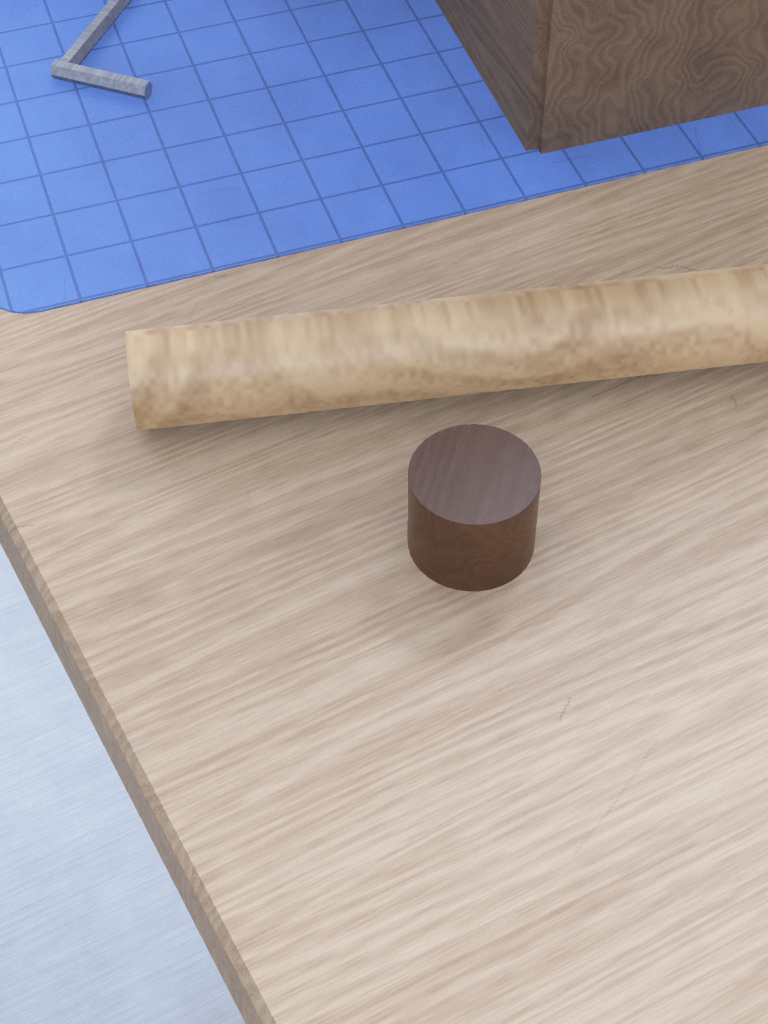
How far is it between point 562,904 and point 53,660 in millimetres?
1180

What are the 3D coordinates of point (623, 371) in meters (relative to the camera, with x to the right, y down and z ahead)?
(0.060, -0.035, 0.420)

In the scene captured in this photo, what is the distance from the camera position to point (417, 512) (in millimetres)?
378

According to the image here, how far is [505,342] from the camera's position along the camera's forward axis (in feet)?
1.344

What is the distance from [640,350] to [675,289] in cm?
1.8

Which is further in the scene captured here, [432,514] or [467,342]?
[467,342]

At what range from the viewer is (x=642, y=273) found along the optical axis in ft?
1.500

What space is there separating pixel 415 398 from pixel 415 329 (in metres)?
0.018

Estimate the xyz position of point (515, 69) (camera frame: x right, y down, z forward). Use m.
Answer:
(0.038, -0.128, 0.482)

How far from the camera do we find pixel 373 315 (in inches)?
16.17

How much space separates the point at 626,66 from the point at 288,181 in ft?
0.334

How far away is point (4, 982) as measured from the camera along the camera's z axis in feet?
4.198

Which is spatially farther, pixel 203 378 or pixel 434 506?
pixel 203 378

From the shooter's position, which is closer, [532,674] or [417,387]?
[532,674]

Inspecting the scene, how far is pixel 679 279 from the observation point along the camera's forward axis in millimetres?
419

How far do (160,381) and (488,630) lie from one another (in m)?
0.100

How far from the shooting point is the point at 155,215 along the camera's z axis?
0.473 metres

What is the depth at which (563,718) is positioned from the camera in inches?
14.41

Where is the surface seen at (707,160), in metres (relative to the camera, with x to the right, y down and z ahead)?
(0.095, -0.103, 0.488)

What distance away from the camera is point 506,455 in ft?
1.254

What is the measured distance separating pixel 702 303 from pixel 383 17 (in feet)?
0.586
